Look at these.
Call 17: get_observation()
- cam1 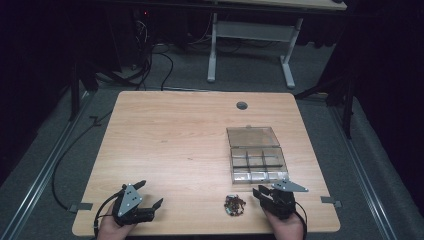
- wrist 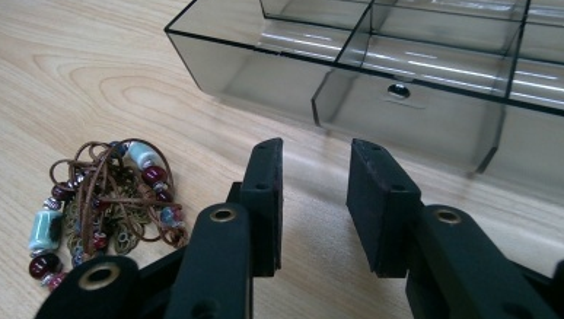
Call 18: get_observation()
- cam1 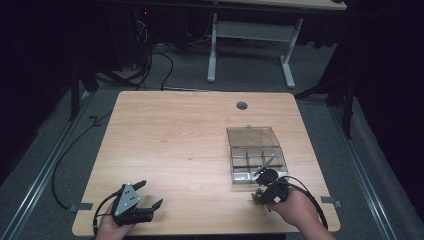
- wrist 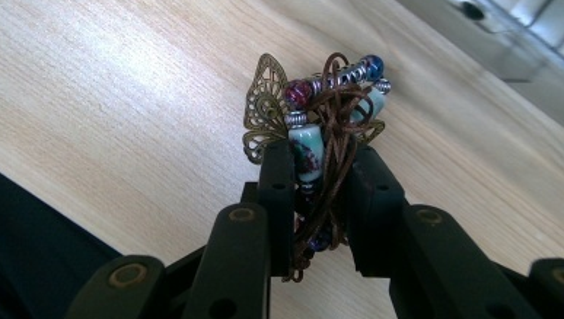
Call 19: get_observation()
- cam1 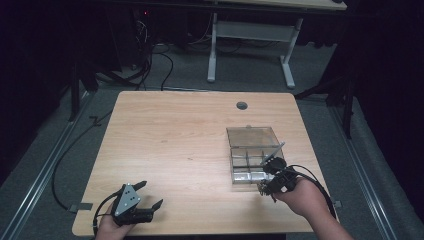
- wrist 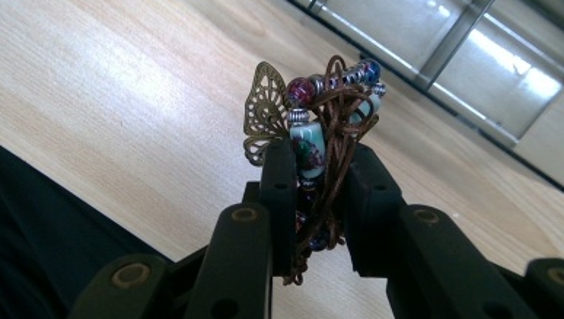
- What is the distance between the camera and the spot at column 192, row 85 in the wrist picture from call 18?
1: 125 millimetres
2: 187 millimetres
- 1
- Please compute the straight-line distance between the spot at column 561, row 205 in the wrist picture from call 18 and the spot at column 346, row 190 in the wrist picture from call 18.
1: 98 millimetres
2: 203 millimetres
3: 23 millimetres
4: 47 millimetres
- 1
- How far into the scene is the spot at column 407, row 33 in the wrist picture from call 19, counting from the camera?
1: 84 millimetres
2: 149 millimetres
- 2
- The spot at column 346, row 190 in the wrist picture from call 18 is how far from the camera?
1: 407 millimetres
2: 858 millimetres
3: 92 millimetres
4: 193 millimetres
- 3
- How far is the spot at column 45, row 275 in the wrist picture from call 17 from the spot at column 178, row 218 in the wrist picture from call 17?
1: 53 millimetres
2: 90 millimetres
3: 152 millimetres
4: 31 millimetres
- 1
